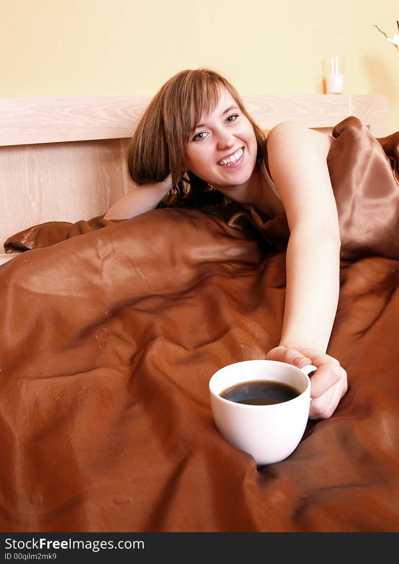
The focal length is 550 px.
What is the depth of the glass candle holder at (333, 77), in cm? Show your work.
Edges: (334, 56), (334, 94)
Real span ~ 15.9 cm
Apparent span = 94 - 56 = 38 px
Distance from the camera = focal length * real span / apparent span = 550 * 15.9 / 38 = 230.1 cm
